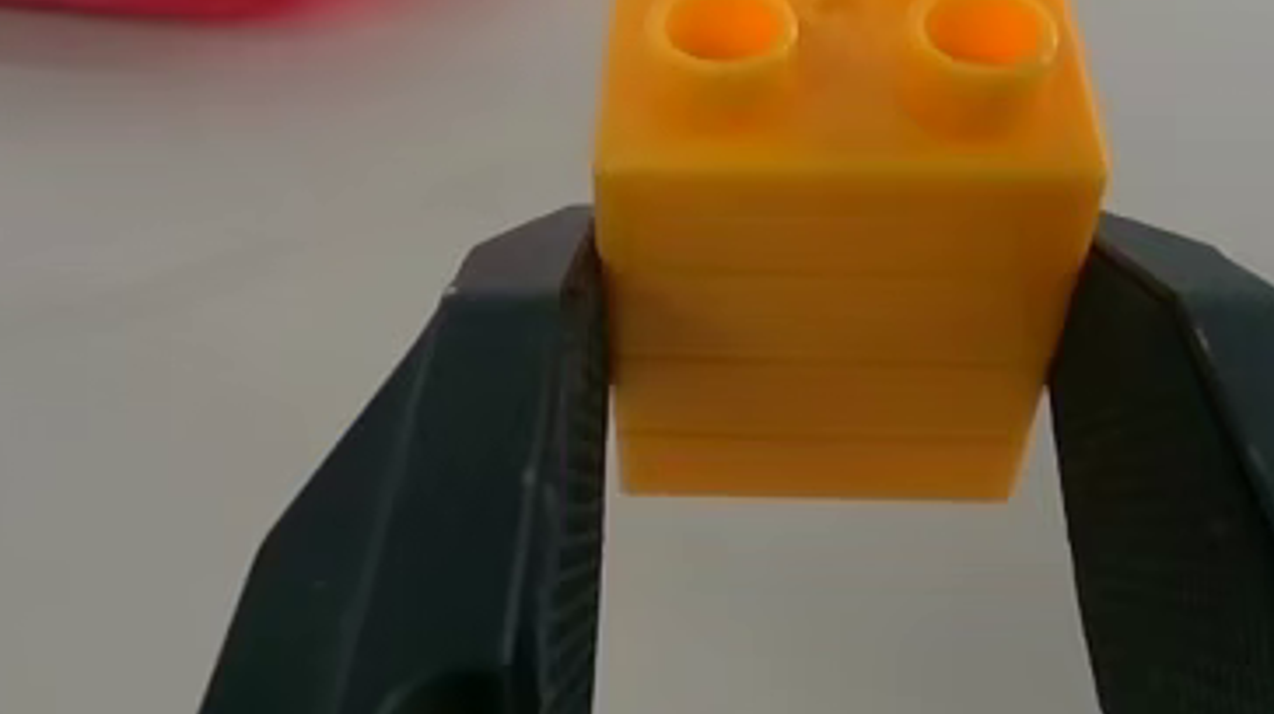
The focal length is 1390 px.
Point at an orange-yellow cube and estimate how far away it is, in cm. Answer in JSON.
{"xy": [848, 134], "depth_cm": 8.6}
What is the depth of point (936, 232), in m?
0.087
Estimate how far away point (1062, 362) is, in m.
0.096
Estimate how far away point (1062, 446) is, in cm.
9.5
